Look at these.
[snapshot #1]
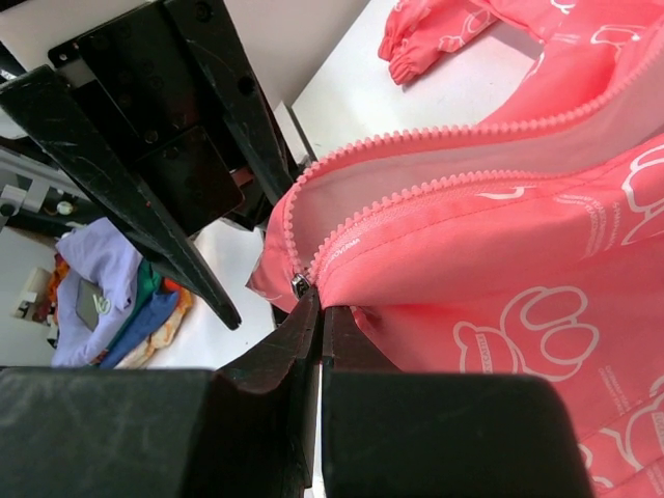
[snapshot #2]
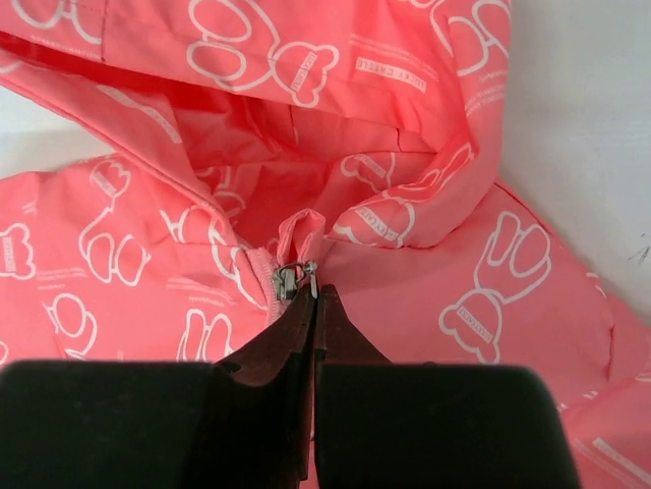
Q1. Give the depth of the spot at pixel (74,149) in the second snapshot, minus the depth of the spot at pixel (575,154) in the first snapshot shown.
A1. 0.081 metres

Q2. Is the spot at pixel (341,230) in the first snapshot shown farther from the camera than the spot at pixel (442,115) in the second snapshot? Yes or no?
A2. No

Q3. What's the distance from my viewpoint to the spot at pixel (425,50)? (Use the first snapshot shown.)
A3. 0.443 metres

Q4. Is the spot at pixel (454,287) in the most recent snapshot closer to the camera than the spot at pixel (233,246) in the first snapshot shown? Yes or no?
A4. Yes

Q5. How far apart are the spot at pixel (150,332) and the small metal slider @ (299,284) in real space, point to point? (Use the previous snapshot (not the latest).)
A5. 0.637 metres

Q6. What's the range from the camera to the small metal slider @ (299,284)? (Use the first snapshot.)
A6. 0.154 metres

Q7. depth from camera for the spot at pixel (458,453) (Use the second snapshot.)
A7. 0.029 metres

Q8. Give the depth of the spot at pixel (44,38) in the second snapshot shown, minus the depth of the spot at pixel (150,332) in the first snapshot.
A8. -0.511 metres

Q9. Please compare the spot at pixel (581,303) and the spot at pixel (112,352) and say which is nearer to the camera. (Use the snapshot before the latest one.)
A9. The spot at pixel (581,303)

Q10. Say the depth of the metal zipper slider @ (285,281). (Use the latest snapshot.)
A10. 0.146 metres

